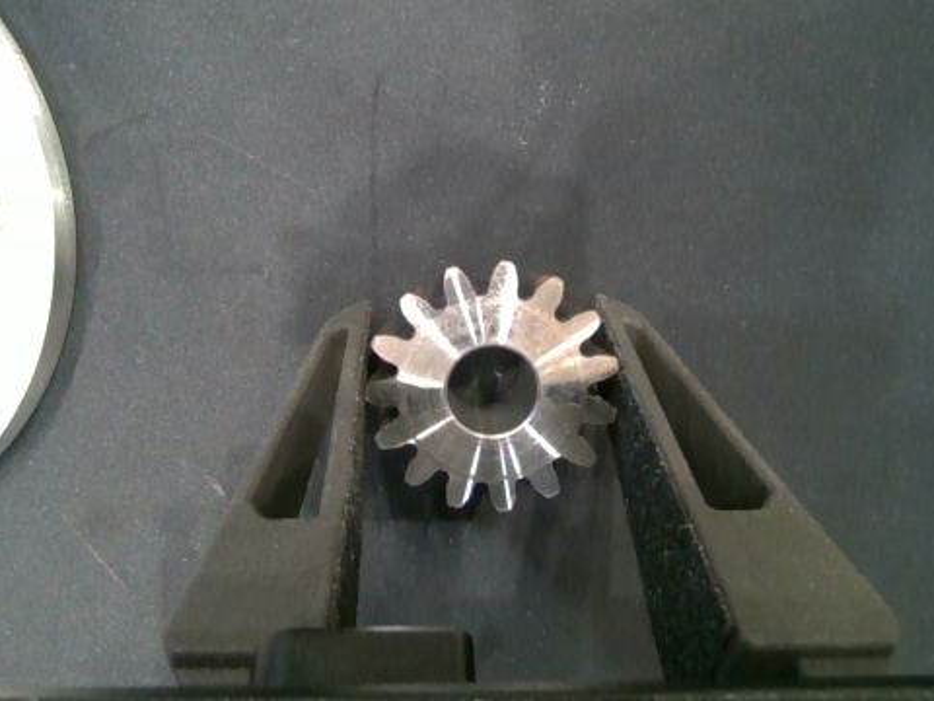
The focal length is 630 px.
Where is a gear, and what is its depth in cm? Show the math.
Pixel: (493, 402)
Edges: (484, 482), (502, 261)
Size in pixels = √((502 − 484)² + (482 − 261)²) = 222 px
Actual size ≈ 3.7 cm
Distance from the camera = focal length × actual size / size in pixels = 630 × 3.7 / 222 = 10.5 cm
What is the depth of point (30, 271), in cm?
12.0
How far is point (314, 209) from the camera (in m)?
0.12
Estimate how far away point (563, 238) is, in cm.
12.2
